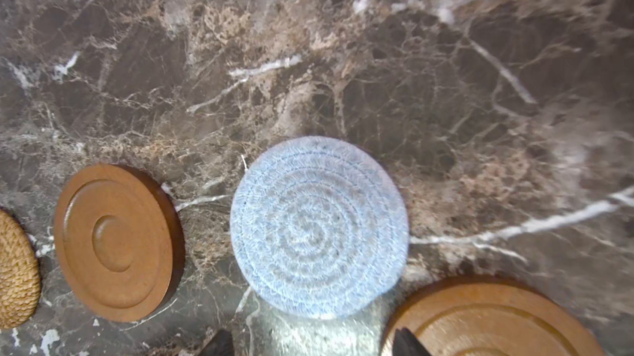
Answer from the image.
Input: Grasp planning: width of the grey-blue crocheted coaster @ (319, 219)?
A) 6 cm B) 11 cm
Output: B)
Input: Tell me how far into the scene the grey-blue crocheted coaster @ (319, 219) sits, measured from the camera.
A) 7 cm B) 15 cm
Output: B)
